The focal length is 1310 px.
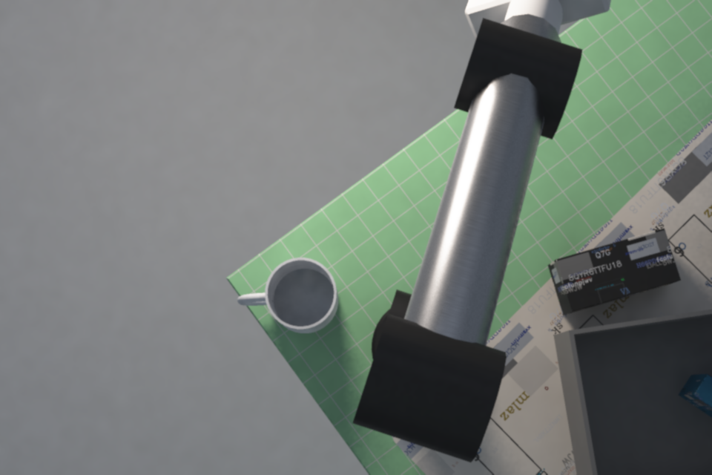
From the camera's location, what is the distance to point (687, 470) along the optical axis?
1601 mm

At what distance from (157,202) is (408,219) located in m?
1.056

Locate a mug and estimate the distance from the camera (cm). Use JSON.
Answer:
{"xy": [298, 295], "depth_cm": 162.9}

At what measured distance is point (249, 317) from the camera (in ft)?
8.416

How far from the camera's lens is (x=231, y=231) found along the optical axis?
8.483 ft

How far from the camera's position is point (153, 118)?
261.4cm

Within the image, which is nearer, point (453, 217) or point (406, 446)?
point (453, 217)

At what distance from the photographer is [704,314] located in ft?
4.944

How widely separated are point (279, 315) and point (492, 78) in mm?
526

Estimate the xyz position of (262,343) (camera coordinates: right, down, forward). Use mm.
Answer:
(-183, 207, 2559)

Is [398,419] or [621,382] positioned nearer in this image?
[398,419]

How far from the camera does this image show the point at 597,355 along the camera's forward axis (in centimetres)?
161.9

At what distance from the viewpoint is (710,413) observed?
5.206 feet

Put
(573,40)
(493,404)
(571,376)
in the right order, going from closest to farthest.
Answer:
(493,404), (571,376), (573,40)

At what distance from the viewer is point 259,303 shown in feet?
5.258

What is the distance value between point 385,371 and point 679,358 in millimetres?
723

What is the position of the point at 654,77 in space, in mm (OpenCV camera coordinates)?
(379, -203, 1663)

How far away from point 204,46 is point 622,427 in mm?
1352
